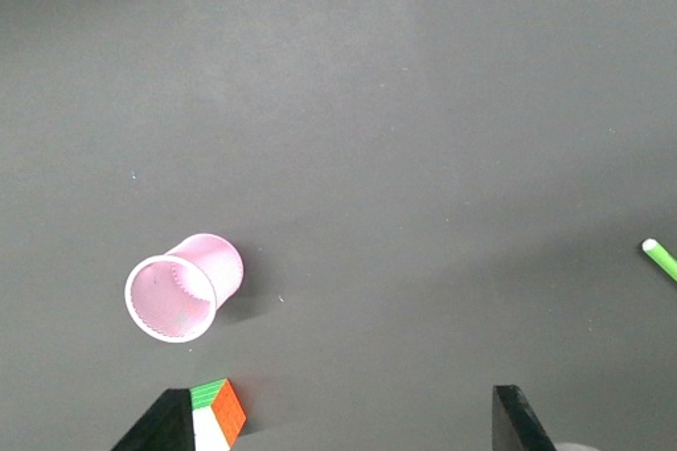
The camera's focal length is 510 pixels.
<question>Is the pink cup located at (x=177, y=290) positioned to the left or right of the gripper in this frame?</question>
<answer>left</answer>
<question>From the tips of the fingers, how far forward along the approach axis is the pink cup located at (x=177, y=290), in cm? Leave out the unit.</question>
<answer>39</answer>
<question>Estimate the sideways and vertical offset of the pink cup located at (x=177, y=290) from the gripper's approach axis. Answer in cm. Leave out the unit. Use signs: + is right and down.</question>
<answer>[-21, 4]</answer>
